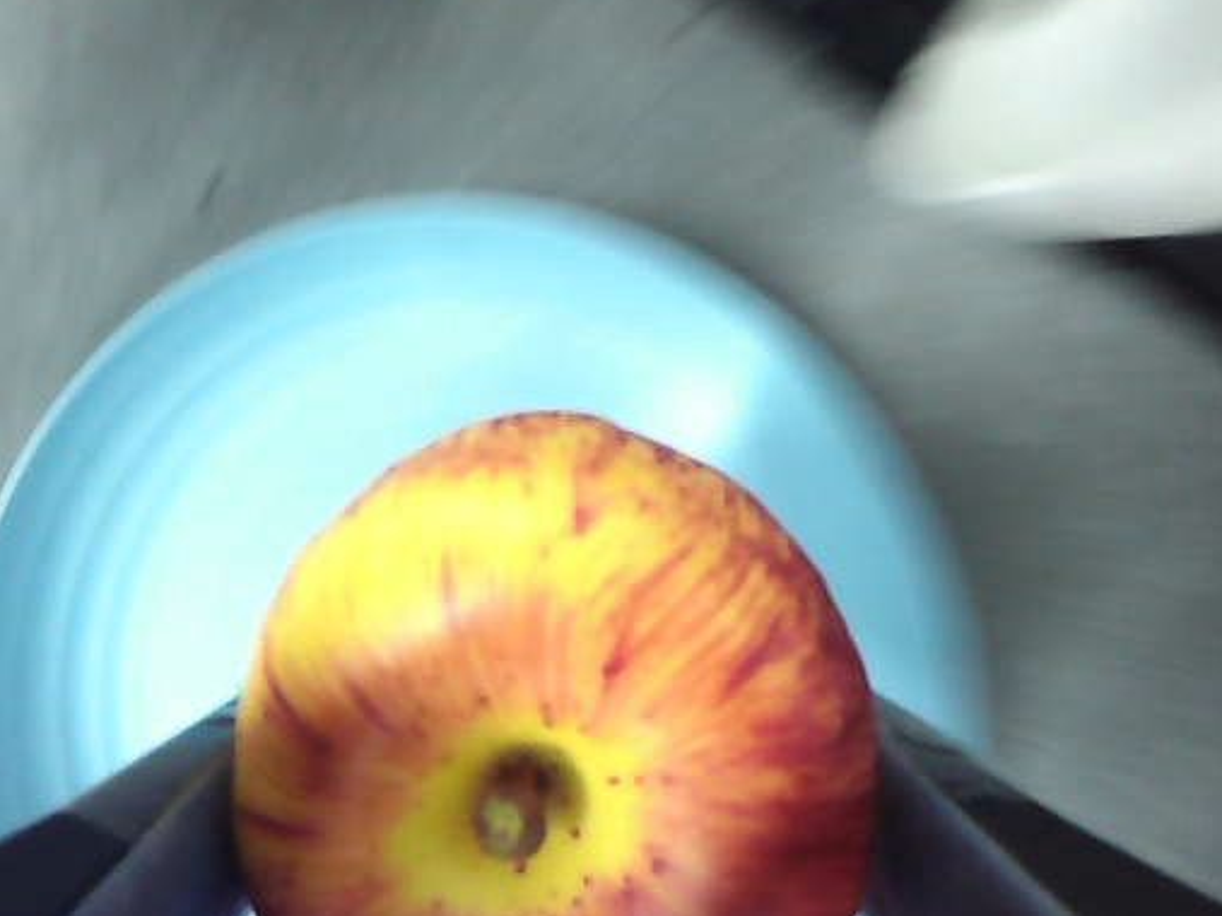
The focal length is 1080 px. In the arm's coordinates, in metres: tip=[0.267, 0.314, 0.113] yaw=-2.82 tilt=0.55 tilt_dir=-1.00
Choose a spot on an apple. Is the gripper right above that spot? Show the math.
Apple: at (560, 736)
Going straight down, the gripper lands at: (555, 712)
Gap right in the image ~ 0.006 m
Gap up in the image ~ -0.001 m
Image right, in the arm's axes = (cos(yaw), sin(yaw)) = (cos(-2.82), sin(-2.82)) = (-0.949, -0.316)
Image up, in the arm's axes = (-sin(yaw), cos(yaw)) = (0.316, -0.949)
Move = gap right * image right + gap up * image up = 0.006 * (-0.949, -0.316) + (-0.001) * (0.316, -0.949) = (-0.006, -0.001) m
New position = tip + move = (0.267, 0.314) + (-0.006, -0.001) = (0.261, 0.313) m
Distance to move = sqrt((-0.006)**2 + (-0.001)**2) = 0.006 m
Lined up (within 0.02 m)? 0.006 < 0.02, so yes
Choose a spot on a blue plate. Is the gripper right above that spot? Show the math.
Blue plate: at (131, 555)
Going straight down, the gripper lands at: (555, 712)
Gap right in the image ~ -0.109 m
Gap up in the image ~ 0.030 m
Image right, in the arm's axes = (cos(yaw), sin(yaw)) = (cos(-2.82), sin(-2.82)) = (-0.949, -0.316)
Image up, in the arm's axes = (-sin(yaw), cos(yaw)) = (0.316, -0.949)
Move = gap right * image right + gap up * image up = -0.109 * (-0.949, -0.316) + 0.030 * (0.316, -0.949) = (0.113, 0.006) m
New position = tip + move = (0.267, 0.314) + (0.113, 0.006) = (0.380, 0.320) m
Distance to move = sqrt(0.113**2 + 0.006**2) = 0.113 m
Lined up (within 0.02 m)? 0.113 >= 0.02, so no
